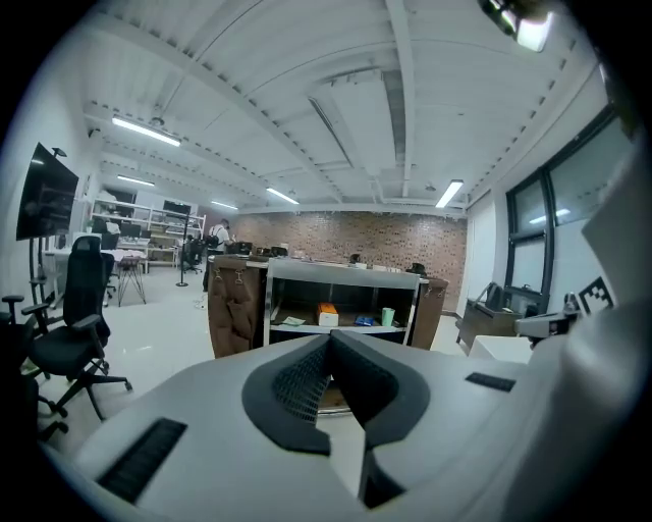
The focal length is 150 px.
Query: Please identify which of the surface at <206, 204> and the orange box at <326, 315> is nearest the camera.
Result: Going with the orange box at <326, 315>.
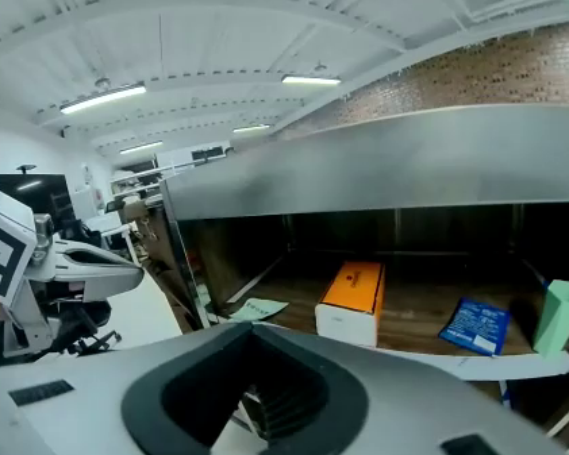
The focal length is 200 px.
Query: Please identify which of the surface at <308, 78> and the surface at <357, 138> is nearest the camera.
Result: Going with the surface at <357, 138>.
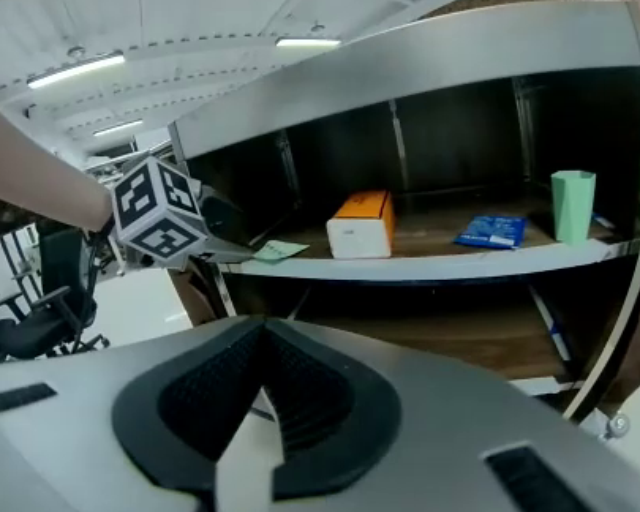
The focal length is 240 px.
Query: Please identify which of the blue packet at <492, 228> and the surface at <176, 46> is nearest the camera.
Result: Going with the blue packet at <492, 228>.
